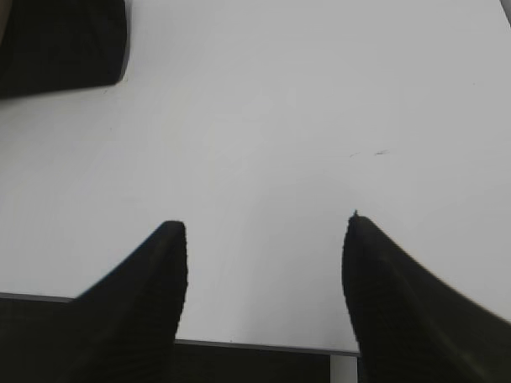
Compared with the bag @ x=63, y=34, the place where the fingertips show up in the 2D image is lower.
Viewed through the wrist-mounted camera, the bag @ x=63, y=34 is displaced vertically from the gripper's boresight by 2.5 centimetres up.
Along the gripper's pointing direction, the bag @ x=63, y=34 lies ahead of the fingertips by 30.1 centimetres.
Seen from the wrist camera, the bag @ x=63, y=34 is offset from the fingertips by 18.0 centimetres to the left.
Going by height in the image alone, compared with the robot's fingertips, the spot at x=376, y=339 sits lower.
